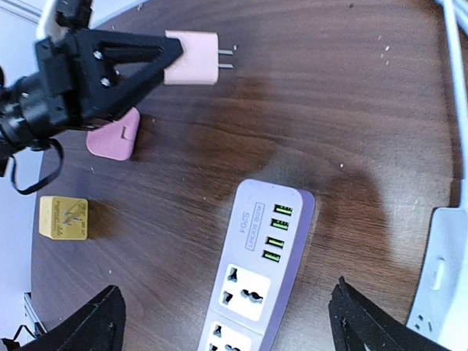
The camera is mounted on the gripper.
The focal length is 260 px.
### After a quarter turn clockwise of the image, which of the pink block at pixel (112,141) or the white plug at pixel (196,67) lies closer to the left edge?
The pink block.

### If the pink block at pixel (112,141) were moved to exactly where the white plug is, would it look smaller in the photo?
No.

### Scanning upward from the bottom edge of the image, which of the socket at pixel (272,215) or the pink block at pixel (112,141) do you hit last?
The pink block.

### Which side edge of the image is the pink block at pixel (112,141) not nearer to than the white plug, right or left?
Right.

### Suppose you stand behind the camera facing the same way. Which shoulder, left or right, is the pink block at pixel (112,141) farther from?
Right.

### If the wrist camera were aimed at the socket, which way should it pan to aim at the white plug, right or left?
Left.

